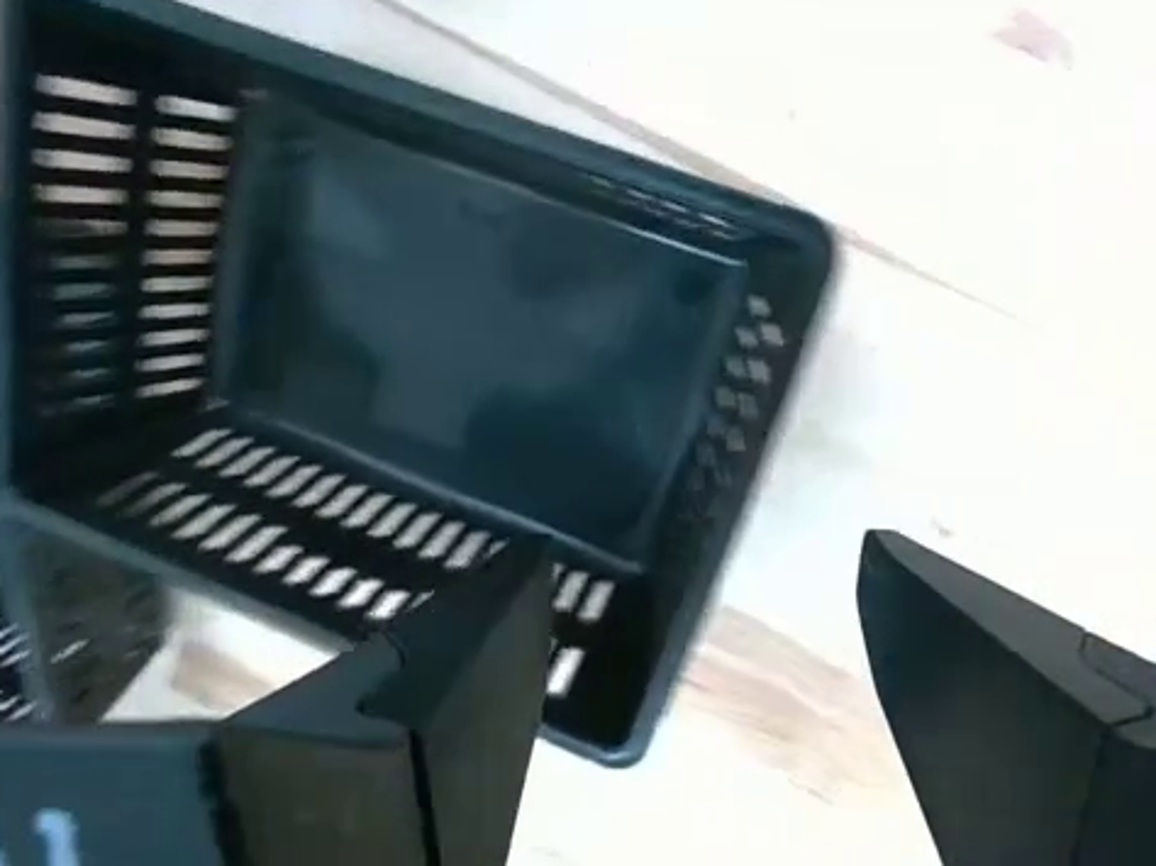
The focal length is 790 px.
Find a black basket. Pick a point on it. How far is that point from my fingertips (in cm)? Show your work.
Where the fingertips would meet: at (705, 564), depth ~ 10.9 cm
Black basket: at (401, 332), depth ~ 21.3 cm
Ahead = object depth - fingertip depth = 21.3 - 10.9 = 10.4 cm
Right of the fingertips ~ -7.2 cm
Down from the fingertips ~ -4.5 cm
Straight-line distance = sqrt(ahead**2 + right**2 + down**2) = sqrt(10.4**2 + (-7.2)**2 + (-4.5)**2) = 13.4 cm
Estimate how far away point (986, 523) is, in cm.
19.4
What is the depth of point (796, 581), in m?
0.21
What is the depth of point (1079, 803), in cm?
6.2
